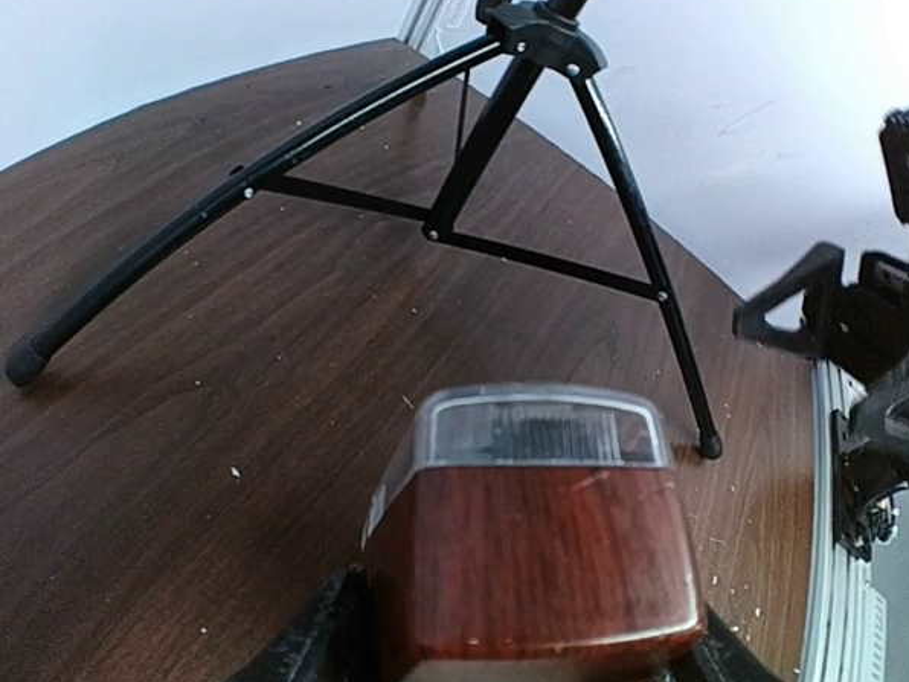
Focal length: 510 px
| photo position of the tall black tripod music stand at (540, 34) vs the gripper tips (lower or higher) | higher |
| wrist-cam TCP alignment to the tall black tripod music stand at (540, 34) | right: 1 centimetre, then up: 13 centimetres |
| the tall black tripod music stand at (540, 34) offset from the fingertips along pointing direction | 20 centimetres |
